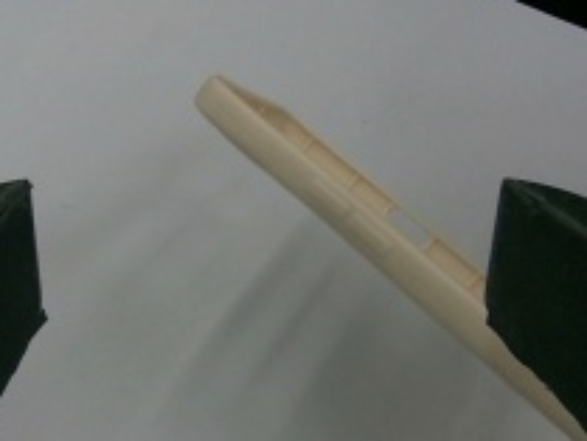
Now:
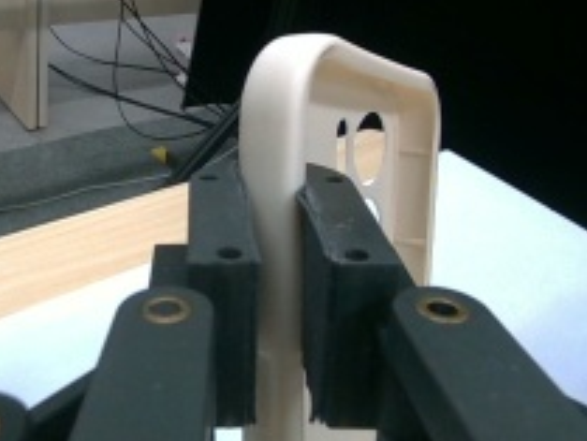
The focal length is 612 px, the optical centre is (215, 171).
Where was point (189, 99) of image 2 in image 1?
out of view
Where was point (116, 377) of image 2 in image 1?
on the gripper
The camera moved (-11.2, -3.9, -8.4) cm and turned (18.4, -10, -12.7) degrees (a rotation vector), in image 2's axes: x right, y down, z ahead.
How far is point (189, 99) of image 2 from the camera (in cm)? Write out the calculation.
Match in image 1: out of view, so can't triangulate
Estimated depth ≈ 174.6 cm
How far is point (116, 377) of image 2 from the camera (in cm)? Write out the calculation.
Match in image 1: it moves with the camera, so can't triangulate
Estimated depth ≈ 6.0 cm
